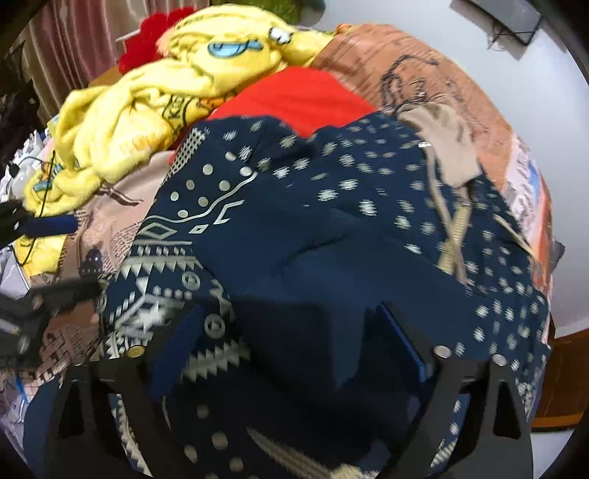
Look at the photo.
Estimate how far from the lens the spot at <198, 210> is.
14.5 cm

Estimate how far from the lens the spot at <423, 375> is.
6.1 cm

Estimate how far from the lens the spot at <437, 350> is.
6.7 cm

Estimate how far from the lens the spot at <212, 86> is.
22.4 cm

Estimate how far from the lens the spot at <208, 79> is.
22.1 cm

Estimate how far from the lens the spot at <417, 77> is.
28.3 cm

